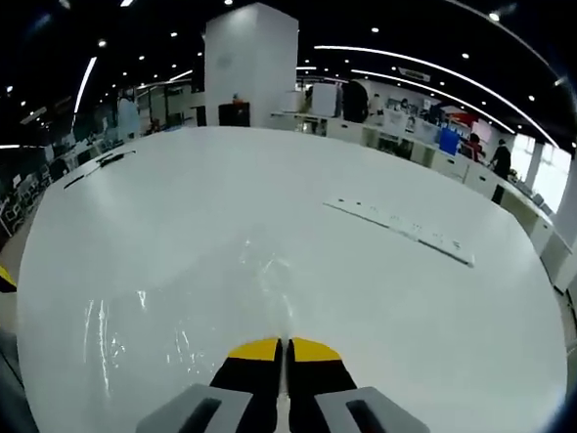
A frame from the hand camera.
Determine whether the bag at column 175, row 320 is located at a distance greater than 0.3 m from the camera. Return JSON.
Answer: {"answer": false}
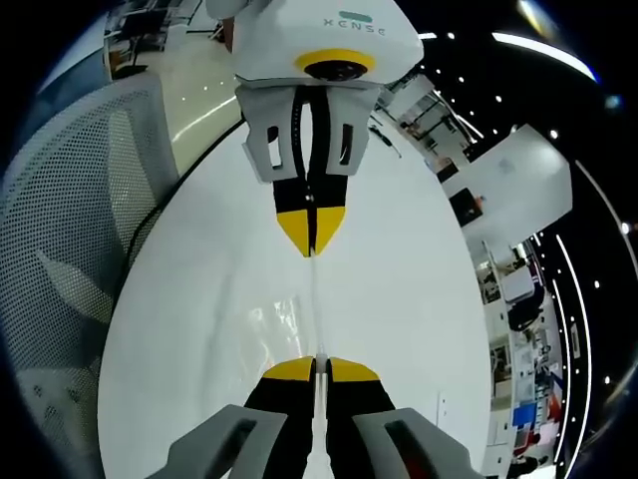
Determine whether pixel column 340, row 372 is located at a distance greater than 0.07 m from the camera. Return JSON.
Answer: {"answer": true}
